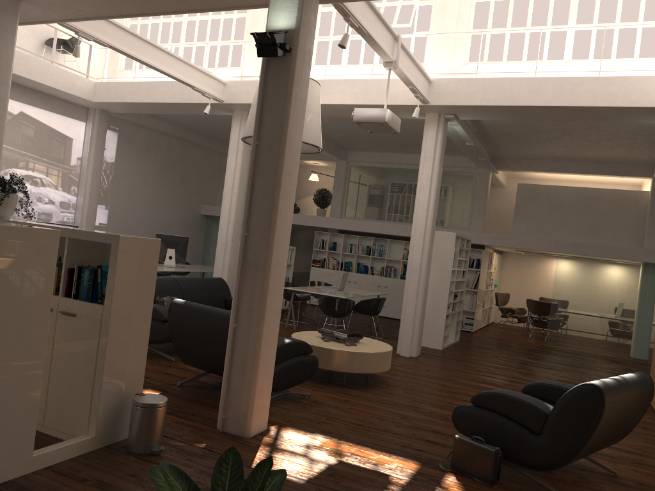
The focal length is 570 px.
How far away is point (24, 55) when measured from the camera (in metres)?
12.7

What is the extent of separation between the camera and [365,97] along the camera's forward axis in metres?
11.5

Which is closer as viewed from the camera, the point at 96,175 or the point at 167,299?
the point at 167,299

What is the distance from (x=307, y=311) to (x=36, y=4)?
11118 millimetres

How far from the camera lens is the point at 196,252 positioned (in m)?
20.6

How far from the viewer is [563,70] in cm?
1100

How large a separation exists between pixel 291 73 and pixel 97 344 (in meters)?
3.22

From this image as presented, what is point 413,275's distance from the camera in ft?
38.0

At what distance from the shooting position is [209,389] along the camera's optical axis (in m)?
7.41

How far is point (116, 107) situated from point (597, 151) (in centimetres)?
1265

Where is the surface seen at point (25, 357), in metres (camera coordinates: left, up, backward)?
(2.28, -0.85, -4.28)

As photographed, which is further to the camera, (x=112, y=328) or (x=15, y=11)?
(x=15, y=11)

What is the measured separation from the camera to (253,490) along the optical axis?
9.45ft

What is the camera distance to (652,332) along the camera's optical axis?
589 inches

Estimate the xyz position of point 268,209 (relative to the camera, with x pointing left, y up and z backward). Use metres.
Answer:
(0.60, 0.37, -5.78)

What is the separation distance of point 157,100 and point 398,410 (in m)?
9.78

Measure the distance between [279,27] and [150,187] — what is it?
13313 mm

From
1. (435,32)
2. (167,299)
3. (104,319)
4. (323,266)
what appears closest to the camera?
(104,319)

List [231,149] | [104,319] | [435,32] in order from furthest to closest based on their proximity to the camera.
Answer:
[231,149], [435,32], [104,319]

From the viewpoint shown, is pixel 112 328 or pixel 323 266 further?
pixel 323 266

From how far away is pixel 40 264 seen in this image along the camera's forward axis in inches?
170

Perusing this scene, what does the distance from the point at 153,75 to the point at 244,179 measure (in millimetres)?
4218

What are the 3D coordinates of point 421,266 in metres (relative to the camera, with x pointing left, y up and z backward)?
(-1.91, -0.44, -11.58)
